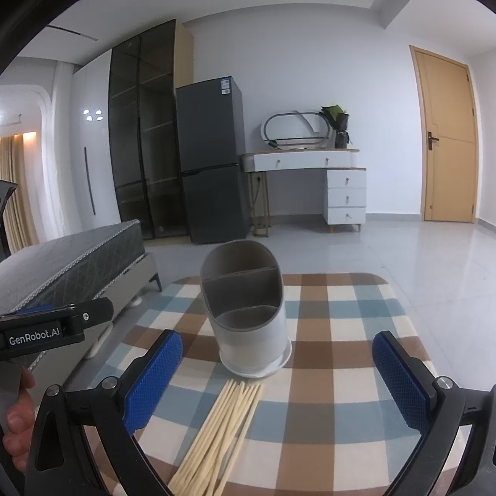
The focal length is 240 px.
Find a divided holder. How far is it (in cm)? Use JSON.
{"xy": [241, 281], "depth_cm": 32.3}
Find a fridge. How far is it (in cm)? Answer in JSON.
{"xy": [210, 107], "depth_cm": 146.8}
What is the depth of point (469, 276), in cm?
115.4
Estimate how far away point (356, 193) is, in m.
1.811
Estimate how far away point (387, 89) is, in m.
1.721
